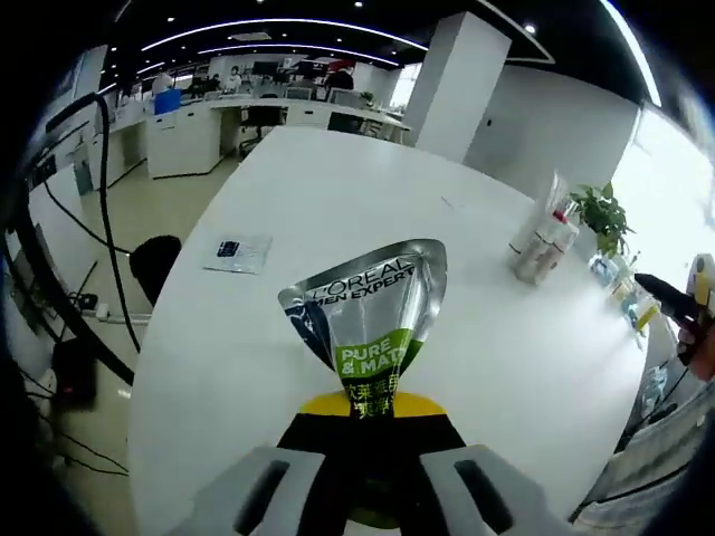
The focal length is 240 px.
Query: Which sits closer to the camera, the surface at 200,343 or the surface at 308,292, in this frame?
Result: surface at 308,292
Query: Depth comparison between the surface at 332,318 and the surface at 358,212: which is farther?
Result: surface at 358,212
Query: How far apart are the surface at 332,318 and the surface at 308,292 in real space, point to point? [cm] Just the number.
Result: 2.0
Query: Which has the larger distance to the camera, the surface at 270,302 or the surface at 375,388?
Result: surface at 270,302
Query: What distance separates the surface at 436,212 from the camera? [cm] Just the number.
Result: 42.0
